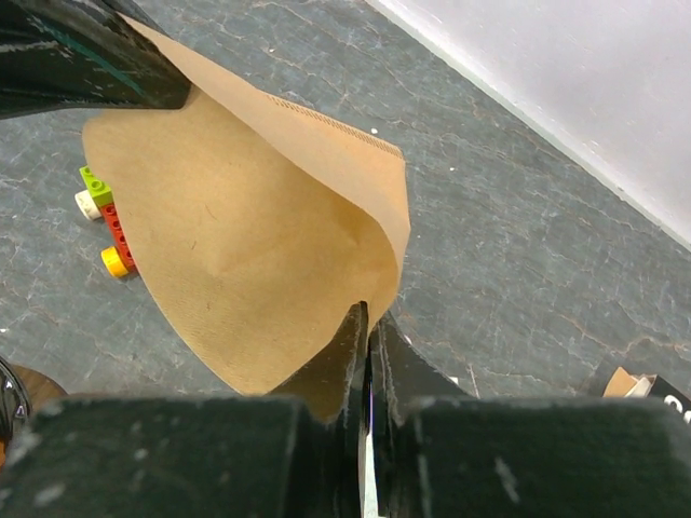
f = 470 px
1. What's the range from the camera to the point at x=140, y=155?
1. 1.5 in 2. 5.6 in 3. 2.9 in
2
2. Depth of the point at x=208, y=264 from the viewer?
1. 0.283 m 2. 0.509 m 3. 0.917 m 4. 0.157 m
4
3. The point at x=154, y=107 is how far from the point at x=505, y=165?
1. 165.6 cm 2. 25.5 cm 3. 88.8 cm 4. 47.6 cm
4
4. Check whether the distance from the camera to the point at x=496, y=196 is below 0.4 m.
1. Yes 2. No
2
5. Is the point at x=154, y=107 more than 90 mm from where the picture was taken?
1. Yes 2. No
1
